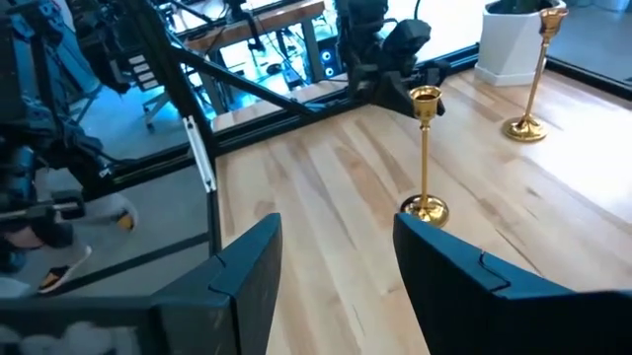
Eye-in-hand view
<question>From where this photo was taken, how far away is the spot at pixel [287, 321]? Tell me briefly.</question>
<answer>Somewhere near 38.7 cm.</answer>
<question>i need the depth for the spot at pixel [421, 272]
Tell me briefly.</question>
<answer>Somewhere near 8.7 cm.</answer>
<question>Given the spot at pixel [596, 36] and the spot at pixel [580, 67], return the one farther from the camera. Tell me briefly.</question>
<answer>The spot at pixel [596, 36] is the more distant one.</answer>
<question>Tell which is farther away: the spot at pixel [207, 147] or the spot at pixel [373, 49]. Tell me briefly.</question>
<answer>The spot at pixel [207, 147].</answer>
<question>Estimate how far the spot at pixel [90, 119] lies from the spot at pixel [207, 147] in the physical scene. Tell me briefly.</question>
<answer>348.3 cm or so.</answer>
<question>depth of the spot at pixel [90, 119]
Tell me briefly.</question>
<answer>Approximately 336.5 cm.</answer>
